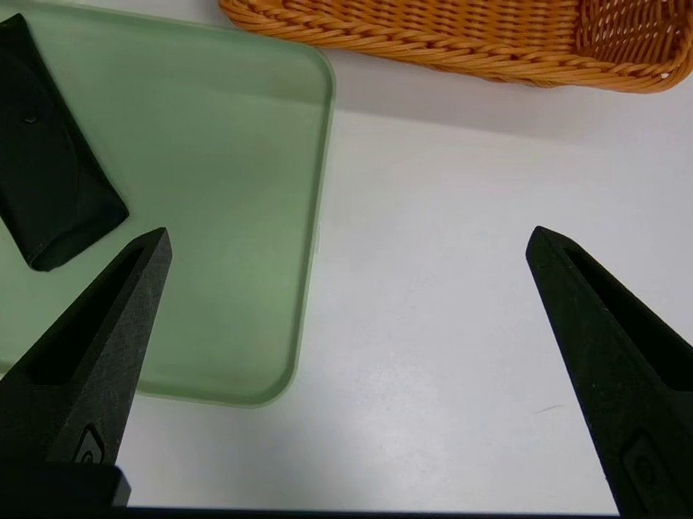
closer: the point at 102,196 or the point at 520,127 - The point at 102,196.
the point at 419,375 depth value - 36.1 centimetres.
sensor-to-point at 419,114 distance - 36.8 centimetres.
the point at 364,391 depth from viewpoint - 35.5 centimetres.
the point at 393,489 depth - 35.5 centimetres.
sensor-to-point at 556,476 distance - 37.3 centimetres.
